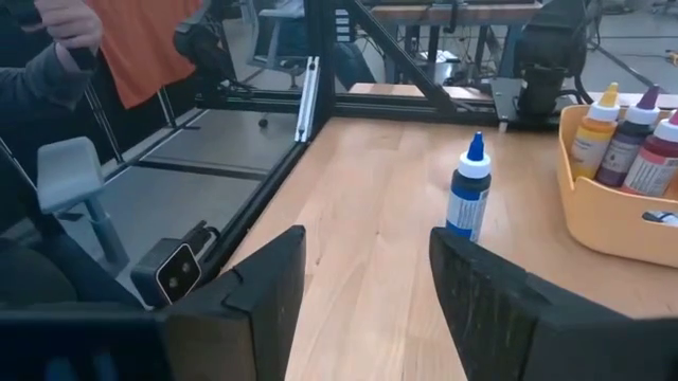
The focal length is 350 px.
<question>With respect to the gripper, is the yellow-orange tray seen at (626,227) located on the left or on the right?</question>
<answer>right</answer>
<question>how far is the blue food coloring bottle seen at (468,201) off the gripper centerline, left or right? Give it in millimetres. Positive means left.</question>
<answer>-112</answer>
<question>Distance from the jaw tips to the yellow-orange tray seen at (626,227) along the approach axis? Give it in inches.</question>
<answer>7.1</answer>
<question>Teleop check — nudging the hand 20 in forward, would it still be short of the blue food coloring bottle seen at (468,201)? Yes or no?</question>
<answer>No.</answer>
